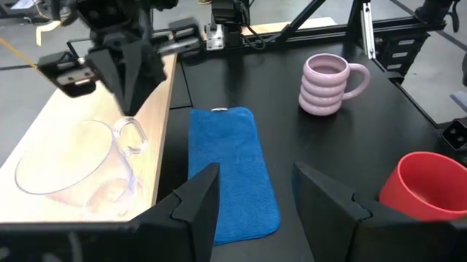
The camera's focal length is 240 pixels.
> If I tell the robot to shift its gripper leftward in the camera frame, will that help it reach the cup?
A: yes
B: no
A
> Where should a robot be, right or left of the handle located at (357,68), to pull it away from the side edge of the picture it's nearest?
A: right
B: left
B
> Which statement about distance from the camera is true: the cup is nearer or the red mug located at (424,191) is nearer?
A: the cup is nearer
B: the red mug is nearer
A
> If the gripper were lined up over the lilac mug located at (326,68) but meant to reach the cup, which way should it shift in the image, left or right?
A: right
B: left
B
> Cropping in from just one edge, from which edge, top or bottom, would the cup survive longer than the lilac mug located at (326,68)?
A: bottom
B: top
B
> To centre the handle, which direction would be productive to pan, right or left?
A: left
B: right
B
